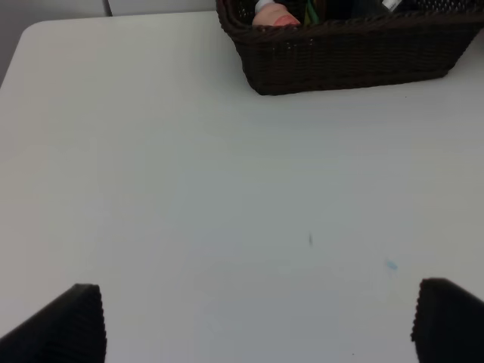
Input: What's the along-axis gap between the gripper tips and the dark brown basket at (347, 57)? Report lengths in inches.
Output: That'd be 14.9 inches.
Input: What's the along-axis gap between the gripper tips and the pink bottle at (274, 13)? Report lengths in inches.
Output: That'd be 16.5 inches.
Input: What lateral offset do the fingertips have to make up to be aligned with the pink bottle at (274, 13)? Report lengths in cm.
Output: 3.0 centimetres to the right or so.
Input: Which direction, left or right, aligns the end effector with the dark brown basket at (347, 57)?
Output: Confirmed: right.
